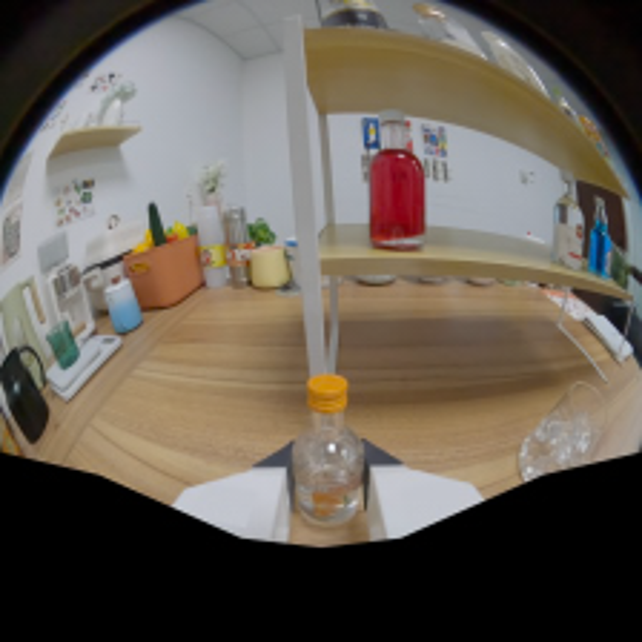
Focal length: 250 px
- Give the depth of the point at (276,394) relative to the camera. (in inches)
- 10.5 inches
- the camera and the small bottle seen at (328,465) more than 3 inches apart? Write 1 for yes and 0 for no.
- 1
- Less than 70 inches between the lens and the point at (259,227)? Write 1 for yes and 0 for no.
- 1
- What is the depth value of the point at (359,256)? (in inches)
- 5.4 inches
- camera to the point at (207,322) distance pls
(in inches)
- 17.3 inches
